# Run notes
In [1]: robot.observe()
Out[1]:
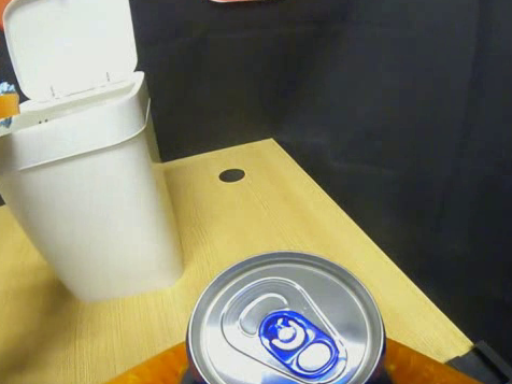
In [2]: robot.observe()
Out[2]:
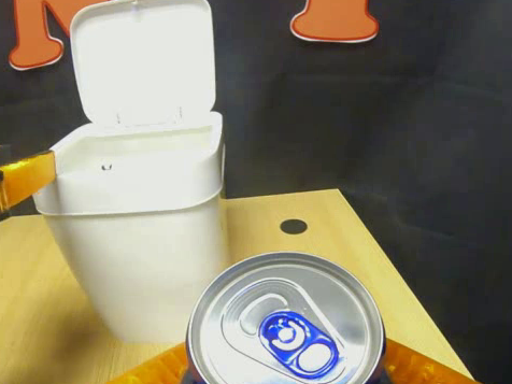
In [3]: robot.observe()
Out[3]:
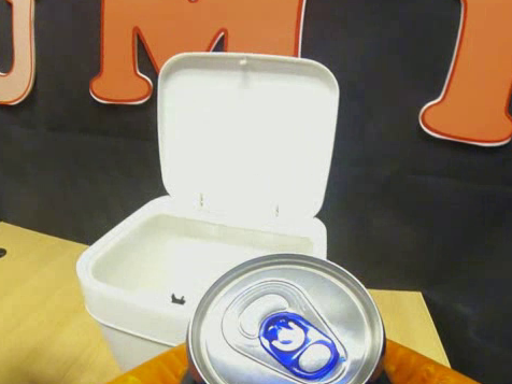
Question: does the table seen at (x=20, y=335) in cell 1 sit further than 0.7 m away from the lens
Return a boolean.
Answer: false

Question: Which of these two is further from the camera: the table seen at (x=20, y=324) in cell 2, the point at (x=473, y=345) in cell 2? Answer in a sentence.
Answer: The point at (x=473, y=345) in cell 2 lies farther out.

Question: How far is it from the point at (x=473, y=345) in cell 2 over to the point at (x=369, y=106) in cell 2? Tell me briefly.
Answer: Somewhere around 0.684 m.

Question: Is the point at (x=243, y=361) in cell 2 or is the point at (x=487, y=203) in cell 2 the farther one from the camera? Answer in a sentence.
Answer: That's the point at (x=487, y=203) in cell 2.

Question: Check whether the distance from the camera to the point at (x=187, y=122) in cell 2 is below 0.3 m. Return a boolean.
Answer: false

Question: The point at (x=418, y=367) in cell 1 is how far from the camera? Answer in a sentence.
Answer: It's about 0.100 m away.

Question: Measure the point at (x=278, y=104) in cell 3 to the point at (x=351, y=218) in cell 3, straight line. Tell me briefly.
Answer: Around 0.313 m, point to point.

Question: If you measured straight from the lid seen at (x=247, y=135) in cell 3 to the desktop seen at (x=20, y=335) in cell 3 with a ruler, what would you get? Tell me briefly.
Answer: Somewhere around 0.547 m.

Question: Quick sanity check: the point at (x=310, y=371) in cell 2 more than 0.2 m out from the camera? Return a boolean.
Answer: false

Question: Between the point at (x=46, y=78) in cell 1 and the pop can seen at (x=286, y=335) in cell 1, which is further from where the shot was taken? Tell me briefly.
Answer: Farther: the point at (x=46, y=78) in cell 1

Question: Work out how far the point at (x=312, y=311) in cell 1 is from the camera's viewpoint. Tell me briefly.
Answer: Looks like 0.108 m.

